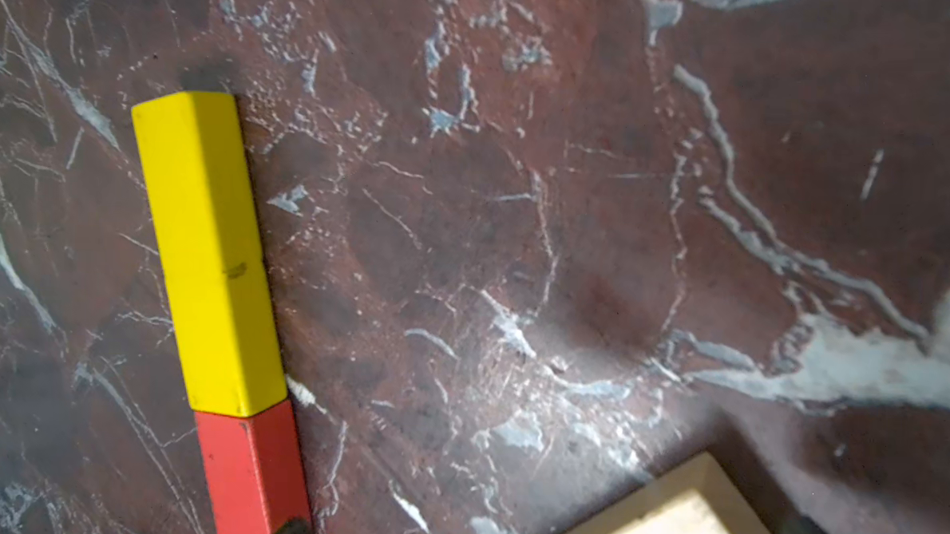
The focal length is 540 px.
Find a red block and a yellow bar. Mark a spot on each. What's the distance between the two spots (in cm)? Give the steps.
Red block: at (255, 473), depth ≈ 16.4 cm
Yellow bar: at (185, 124), depth ≈ 15.3 cm
Difference in the image plane ≈ 9.8 cm
Depth difference = 16.4 − 15.3 = 1.1 cm
Total distance = √(difference in the image plane² + depth difference²) = √(9.8² + 1.1²) = 9.9 cm
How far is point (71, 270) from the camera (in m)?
0.22
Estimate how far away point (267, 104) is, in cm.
15.8
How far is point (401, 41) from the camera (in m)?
0.13
